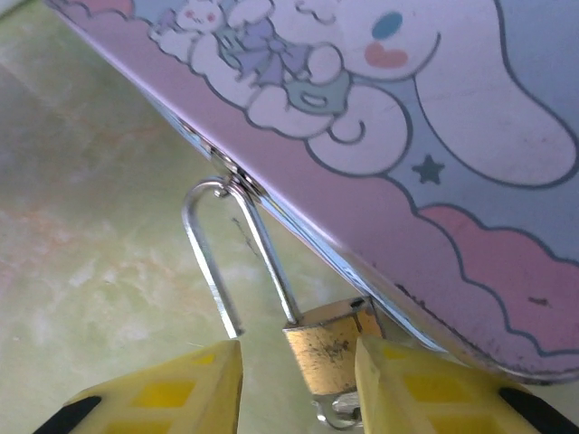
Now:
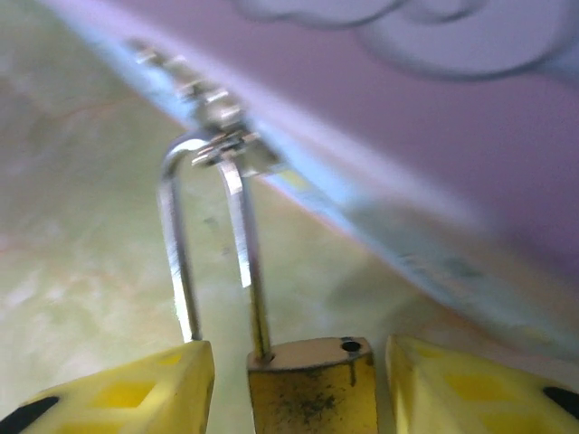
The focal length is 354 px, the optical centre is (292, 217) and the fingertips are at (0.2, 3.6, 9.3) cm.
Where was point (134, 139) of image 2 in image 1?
[172, 157]
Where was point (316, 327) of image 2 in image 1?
[318, 299]
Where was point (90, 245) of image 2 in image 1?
[137, 239]
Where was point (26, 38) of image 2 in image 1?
[83, 73]
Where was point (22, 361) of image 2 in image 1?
[83, 327]
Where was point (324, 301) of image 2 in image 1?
[322, 279]
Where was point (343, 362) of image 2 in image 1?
[348, 315]
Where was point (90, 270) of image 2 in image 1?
[137, 258]
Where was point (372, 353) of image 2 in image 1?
[369, 307]
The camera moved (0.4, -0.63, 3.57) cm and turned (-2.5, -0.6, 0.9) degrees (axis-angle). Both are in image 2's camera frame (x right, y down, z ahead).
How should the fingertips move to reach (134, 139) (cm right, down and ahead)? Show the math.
Same point in image 1: (172, 157)
Lens distortion: small
With the camera's turn undone = (172, 157) rotated by (2.5, 0.6, -0.9) degrees = (174, 143)
Shift in x = 174 - 134 = 40 px
Pixels from centre = 174 - 292 = -118 px
Depth = (focal length * move right - pixels from centre * move ahead) / shift = (354 * 0.4 - (-118) * 3.57) / 40 = (141.6 - (-421.26)) / 40 = 562.86 / 40 = 14.1 cm
Right of the camera = (x - centre x) * depth / focal length = (134 - 292) * 14.1 / 354 = -6.3 cm
Down from the camera = (y - centre y) * depth / focal length = (139 - 217) * 14.1 / 354 = -3.1 cm
Offset = (right, down, depth) - fingertips = (-6.3, -3.1, 14.1) - (0.2, 3.6, 9.3) = (-6.5, -6.7, 4.8) cm
Would closing now pinch that exact spot? no
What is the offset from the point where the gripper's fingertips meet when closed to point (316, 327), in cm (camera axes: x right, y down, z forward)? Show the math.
Same point in image 1: (318, 299)
Lens distortion: small
With the camera's turn undone = (318, 299) rotated by (2.5, 0.6, -0.9) degrees = (323, 282)
Shift in y = 282 - 327 = -45 px
Pixels from centre = 282 - 217 = 65 px
Depth = (focal length * move down - pixels from centre * move ahead) / shift = (354 * (-0.63) - 65 * 3.57) / (-45) = (-223.02 - 232.05) / (-45) = -455.07 / (-45) = 10.1 cm
Right of the camera = (x - centre x) * depth / focal length = (316 - 292) * 10.1 / 354 = 0.7 cm
Down from the camera = (y - centre y) * depth / focal length = (327 - 217) * 10.1 / 354 = 3.1 cm
Offset = (right, down, depth) - fingertips = (0.7, 3.1, 10.1) - (0.2, 3.6, 9.3) = (0.5, -0.5, 0.8) cm
Would closing now pinch that exact spot? maybe
